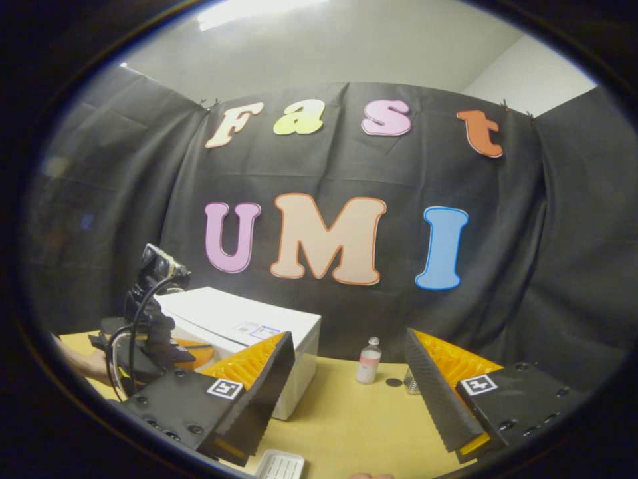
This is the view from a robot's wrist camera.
Q1. What is the distance between the camera and the microwave at [240, 322]? I need it in inches. Round it.
A1. 17 inches

Q2. The point at [303, 334] vs the point at [492, 284], which is nearer the lens?
A2. the point at [303, 334]

Q3. Is the point at [391, 399] less than 9 inches away from where the picture was taken?
A3. no

Q4. For the log: distance between the point at [303, 334] and the microwave at [240, 322]? I need it in inches. Round it.
A4. 6 inches

Q5. From this vantage point, how far off is the point at [280, 289]? I need it in inches. Round it.
A5. 28 inches

Q6. Depth check: which is nearer the camera, the point at [369, 355] or the point at [170, 216]?
A6. the point at [369, 355]

Q7. Straight-line distance, the point at [181, 166] to the point at [280, 289]? I need it in inches. Round it.
A7. 36 inches

